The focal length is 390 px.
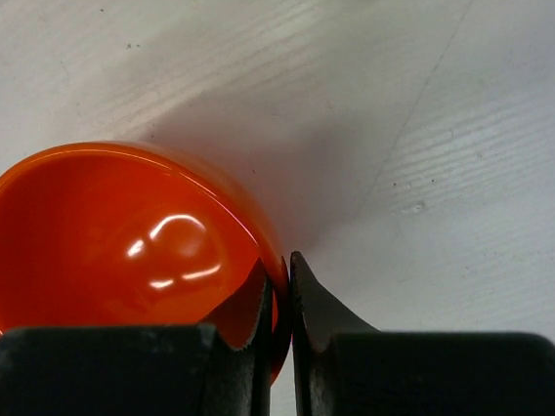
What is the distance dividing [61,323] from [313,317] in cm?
11.6

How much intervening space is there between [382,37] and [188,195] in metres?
0.093

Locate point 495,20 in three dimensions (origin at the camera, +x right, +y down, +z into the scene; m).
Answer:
(0.075, -0.064, 0.128)

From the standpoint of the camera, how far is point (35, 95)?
16.7 cm

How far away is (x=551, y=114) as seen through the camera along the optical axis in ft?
0.446

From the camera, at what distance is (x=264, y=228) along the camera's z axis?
4.58 inches

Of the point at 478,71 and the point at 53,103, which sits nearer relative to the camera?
the point at 478,71

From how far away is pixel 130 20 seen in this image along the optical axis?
0.487 feet

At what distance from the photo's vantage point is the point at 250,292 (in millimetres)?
105

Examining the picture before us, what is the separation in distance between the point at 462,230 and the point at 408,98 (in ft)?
0.198

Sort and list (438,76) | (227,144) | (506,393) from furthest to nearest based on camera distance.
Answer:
(227,144) → (438,76) → (506,393)

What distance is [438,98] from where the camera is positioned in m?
0.140

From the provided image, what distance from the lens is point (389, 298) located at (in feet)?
0.578

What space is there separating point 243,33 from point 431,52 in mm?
69

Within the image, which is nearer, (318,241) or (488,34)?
(488,34)

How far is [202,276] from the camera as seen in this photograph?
0.539 ft

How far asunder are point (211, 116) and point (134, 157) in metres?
0.060

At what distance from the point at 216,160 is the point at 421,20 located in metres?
0.095

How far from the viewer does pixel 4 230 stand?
132 millimetres

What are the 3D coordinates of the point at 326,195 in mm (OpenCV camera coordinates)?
(21, -5, 162)

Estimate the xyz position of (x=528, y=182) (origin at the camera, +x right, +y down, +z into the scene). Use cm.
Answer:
(9.8, -1.0, 14.6)

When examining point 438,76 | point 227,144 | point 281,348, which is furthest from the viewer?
point 227,144
